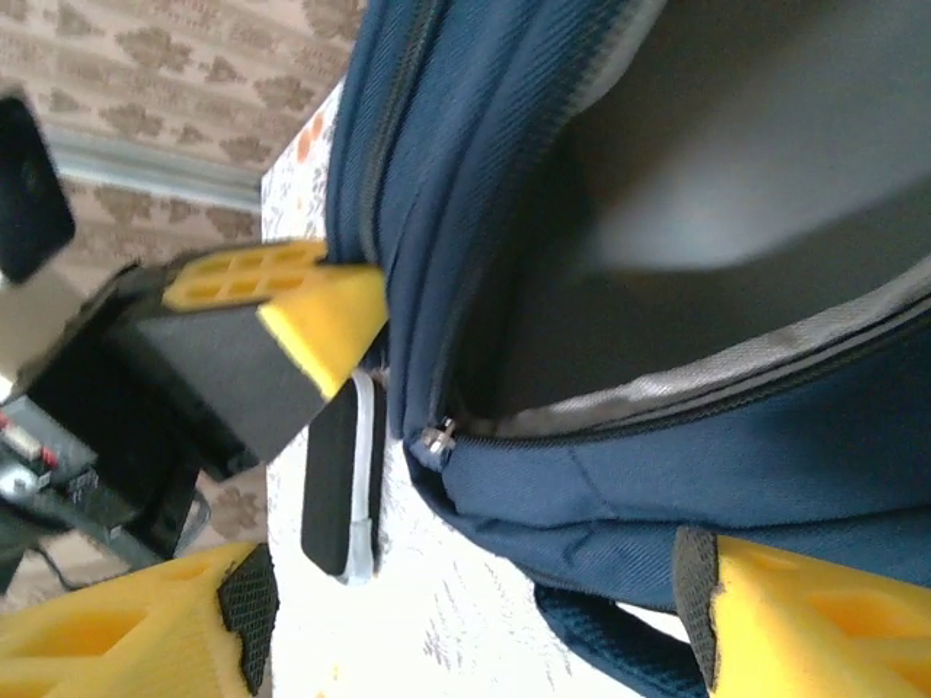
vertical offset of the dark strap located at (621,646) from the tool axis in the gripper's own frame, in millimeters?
down by 108
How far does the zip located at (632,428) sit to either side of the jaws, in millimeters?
right by 36
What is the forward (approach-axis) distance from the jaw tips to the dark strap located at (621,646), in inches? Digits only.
2.6
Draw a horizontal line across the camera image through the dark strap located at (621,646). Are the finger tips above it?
yes
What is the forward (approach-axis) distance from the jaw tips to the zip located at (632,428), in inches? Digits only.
1.5
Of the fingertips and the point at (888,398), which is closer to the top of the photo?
the point at (888,398)
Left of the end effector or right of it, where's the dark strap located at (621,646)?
right
